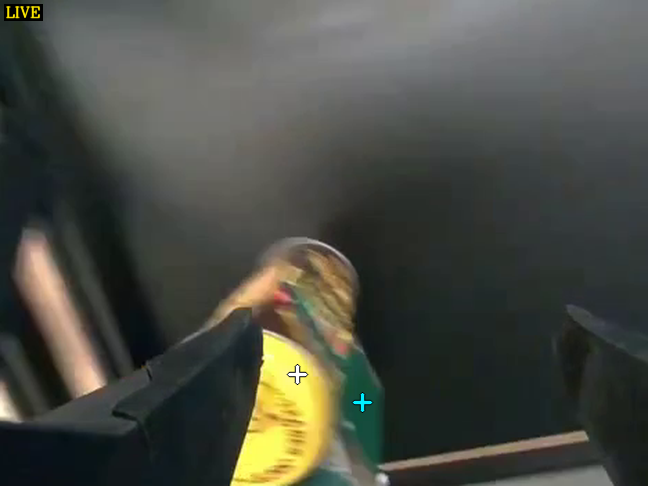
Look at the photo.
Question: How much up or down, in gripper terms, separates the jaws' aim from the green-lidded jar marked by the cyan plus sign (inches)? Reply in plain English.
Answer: Approximately 2.6 in down.

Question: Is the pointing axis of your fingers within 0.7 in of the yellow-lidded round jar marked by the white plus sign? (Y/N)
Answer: N

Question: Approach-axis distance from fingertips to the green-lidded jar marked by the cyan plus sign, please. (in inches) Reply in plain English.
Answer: The green-lidded jar marked by the cyan plus sign is 2.2 in ahead.

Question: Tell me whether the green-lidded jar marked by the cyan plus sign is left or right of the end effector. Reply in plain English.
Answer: Hmm, left.

